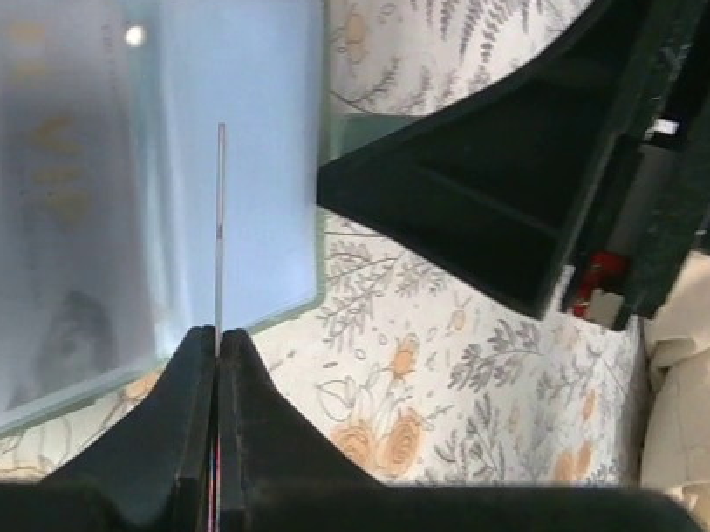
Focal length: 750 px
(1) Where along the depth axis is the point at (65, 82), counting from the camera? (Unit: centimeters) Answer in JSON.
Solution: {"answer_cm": 16.5}
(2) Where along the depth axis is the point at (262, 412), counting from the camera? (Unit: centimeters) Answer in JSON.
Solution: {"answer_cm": 10.0}
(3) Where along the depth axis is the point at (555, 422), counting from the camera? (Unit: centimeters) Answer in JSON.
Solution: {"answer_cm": 48.2}
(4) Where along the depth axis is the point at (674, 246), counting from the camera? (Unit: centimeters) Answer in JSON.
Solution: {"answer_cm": 18.5}
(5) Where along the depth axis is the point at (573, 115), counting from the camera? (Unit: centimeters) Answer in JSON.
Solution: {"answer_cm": 19.4}
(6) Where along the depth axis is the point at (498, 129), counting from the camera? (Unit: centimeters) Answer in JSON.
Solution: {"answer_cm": 20.5}
